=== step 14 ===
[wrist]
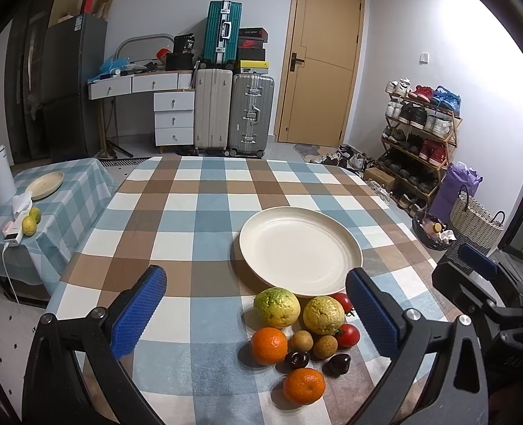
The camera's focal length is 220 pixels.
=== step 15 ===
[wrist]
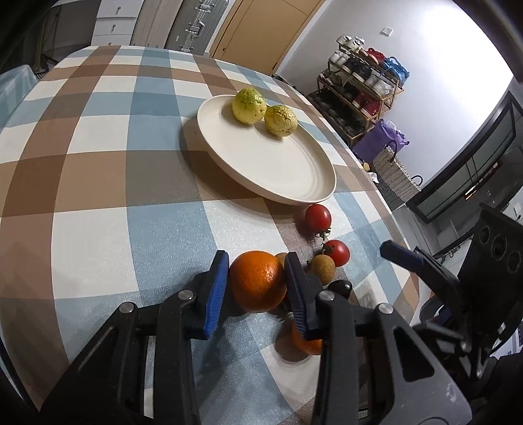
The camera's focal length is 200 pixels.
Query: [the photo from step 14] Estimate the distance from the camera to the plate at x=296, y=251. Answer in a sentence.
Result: From where the picture was taken, the plate at x=296, y=251 is about 39.6 centimeters away.
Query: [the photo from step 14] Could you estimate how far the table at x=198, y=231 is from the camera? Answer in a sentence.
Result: From the lens, the table at x=198, y=231 is about 41.2 centimeters away.
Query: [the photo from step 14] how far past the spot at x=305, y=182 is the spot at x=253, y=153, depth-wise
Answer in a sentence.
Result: The offset in depth of the spot at x=253, y=153 relative to the spot at x=305, y=182 is 156.2 centimeters.
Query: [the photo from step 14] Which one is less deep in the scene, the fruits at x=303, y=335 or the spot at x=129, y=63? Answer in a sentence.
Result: Weighing the fruits at x=303, y=335 against the spot at x=129, y=63 for camera distance, the nearer is the fruits at x=303, y=335.
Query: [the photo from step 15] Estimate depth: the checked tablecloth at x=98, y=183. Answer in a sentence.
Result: Along the camera's viewing axis, the checked tablecloth at x=98, y=183 is 14.6 centimeters out.
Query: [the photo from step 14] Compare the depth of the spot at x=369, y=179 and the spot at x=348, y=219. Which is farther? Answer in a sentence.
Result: As for the spot at x=369, y=179 and the spot at x=348, y=219, the farther away is the spot at x=369, y=179.
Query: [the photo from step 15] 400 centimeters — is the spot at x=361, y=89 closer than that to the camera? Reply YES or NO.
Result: YES
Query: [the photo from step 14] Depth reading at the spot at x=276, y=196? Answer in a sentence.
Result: From where the picture was taken, the spot at x=276, y=196 is about 56.3 centimeters away.
